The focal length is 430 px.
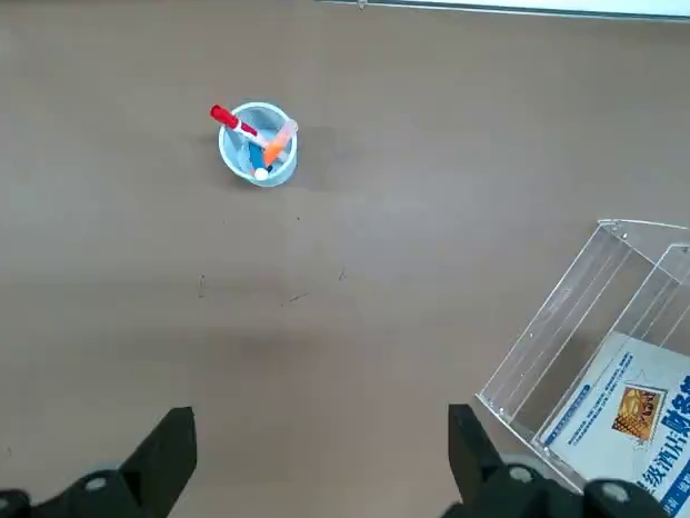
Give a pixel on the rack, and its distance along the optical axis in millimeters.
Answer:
[592, 335], 625 millimeters

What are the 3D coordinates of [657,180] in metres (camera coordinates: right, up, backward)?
(0.458, 0.115, -0.621)

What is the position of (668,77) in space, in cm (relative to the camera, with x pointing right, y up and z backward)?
(47.0, 26.4, -61.5)

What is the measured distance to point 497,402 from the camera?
625 millimetres

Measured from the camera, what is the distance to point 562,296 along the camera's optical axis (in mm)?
622

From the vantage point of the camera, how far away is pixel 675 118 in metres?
0.62

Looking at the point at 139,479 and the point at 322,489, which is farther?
the point at 322,489

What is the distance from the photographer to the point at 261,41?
590 mm

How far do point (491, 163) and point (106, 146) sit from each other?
538 millimetres

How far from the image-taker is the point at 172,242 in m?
0.60

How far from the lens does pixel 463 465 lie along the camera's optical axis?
117 millimetres

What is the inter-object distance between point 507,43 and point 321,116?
0.932ft

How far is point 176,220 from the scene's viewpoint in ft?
1.96

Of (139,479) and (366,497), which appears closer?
(139,479)

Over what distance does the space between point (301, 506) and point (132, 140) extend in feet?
1.87

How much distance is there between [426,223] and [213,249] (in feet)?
0.98

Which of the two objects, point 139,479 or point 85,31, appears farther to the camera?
point 85,31

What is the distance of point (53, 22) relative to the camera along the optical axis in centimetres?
57.8
